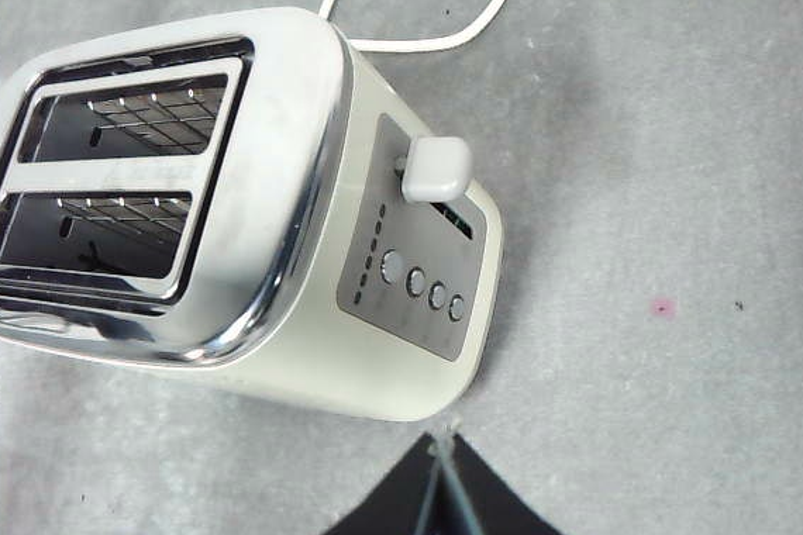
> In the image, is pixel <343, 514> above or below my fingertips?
Below.
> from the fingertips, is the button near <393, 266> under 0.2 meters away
Yep.
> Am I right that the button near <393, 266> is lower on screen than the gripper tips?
Nope.
